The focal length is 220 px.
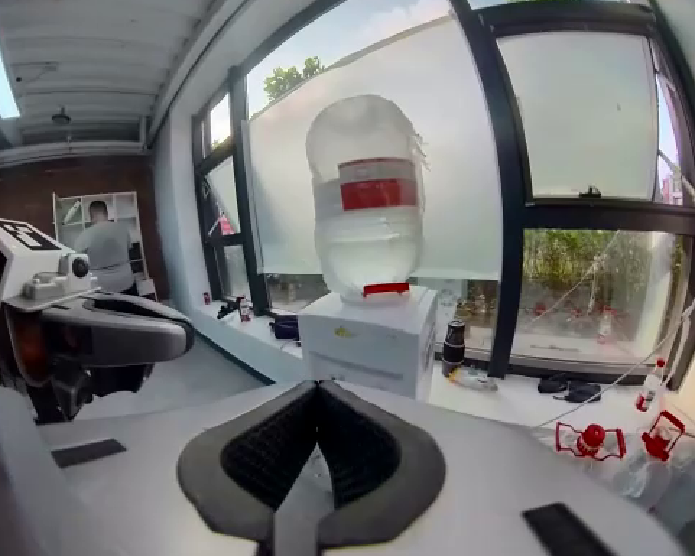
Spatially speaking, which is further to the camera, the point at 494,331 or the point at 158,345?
the point at 494,331

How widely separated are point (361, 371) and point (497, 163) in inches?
33.62

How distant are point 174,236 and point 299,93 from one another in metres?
2.015

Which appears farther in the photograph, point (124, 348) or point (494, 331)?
point (494, 331)

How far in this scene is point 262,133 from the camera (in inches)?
54.80

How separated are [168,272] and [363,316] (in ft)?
10.405

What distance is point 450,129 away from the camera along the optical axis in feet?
2.616

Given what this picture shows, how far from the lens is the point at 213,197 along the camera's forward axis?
2024 mm

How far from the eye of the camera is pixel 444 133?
81.6cm

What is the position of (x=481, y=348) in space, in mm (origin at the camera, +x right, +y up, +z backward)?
(640, -331, -946)

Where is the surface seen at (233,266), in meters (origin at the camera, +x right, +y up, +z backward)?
(-1.186, 0.122, -2.084)

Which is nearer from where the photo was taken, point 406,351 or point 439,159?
point 406,351

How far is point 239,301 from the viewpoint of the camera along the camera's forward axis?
157.9 centimetres

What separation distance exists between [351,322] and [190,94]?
264.9cm

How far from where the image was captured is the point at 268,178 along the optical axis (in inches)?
57.34

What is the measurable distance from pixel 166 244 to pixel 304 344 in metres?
2.828

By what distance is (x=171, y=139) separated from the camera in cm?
166.2

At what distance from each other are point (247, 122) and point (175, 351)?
200.9 centimetres

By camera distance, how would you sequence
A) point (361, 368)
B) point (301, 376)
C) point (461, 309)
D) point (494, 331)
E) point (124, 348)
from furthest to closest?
point (301, 376), point (461, 309), point (494, 331), point (361, 368), point (124, 348)

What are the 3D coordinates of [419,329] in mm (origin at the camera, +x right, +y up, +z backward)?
(139, -99, -409)

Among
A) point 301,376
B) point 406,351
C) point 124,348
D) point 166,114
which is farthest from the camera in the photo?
point 166,114

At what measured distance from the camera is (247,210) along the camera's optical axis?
5.206 ft

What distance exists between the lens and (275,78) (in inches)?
48.14
